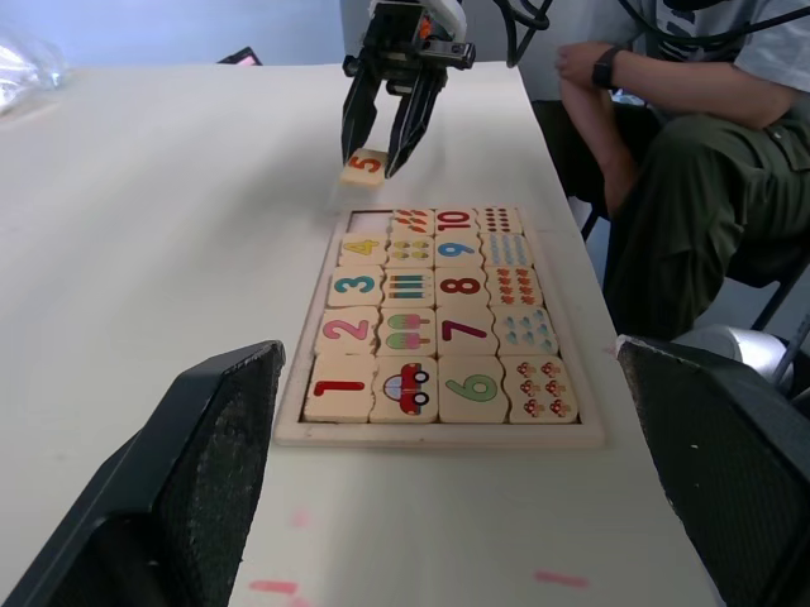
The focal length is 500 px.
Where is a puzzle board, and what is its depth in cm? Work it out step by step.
Location: (437, 344)
Edges: (305, 327), (568, 327)
Size in the image = 568 - 305 = 263 px
True size ≈ 13.4 cm
Depth = focal length × true size / size in the image = 500 × 13.4 / 263 = 25.5 cm
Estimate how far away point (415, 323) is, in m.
0.26
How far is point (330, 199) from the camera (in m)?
0.38
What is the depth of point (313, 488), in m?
0.19
